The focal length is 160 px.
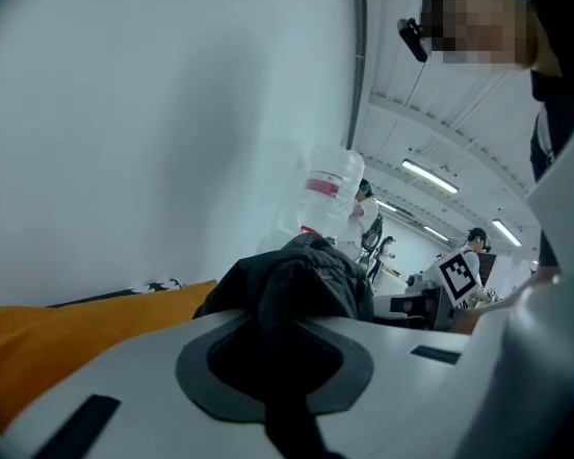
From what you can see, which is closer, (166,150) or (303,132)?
(166,150)

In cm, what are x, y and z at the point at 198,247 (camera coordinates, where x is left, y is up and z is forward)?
(25.9, -5.3, 41.6)

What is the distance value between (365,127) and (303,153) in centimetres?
247.2

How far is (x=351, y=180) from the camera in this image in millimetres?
729

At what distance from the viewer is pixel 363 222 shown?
1.586 meters

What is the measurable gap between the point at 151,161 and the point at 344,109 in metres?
2.010

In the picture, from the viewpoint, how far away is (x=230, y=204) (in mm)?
478

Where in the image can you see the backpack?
(297, 280)

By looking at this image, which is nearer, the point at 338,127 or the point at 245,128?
the point at 245,128

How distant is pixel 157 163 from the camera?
21.8 centimetres

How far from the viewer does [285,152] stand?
26.32 inches

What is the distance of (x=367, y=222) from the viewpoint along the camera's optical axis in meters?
1.581

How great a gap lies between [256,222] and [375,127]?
9.508ft

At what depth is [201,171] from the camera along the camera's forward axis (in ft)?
1.052

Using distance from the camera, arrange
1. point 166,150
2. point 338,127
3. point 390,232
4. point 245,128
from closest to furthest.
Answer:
point 166,150 < point 245,128 < point 338,127 < point 390,232

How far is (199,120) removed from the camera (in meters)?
0.252

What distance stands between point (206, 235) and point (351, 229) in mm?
1503

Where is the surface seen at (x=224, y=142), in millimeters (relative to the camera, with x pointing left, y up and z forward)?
(153, 220, 342)
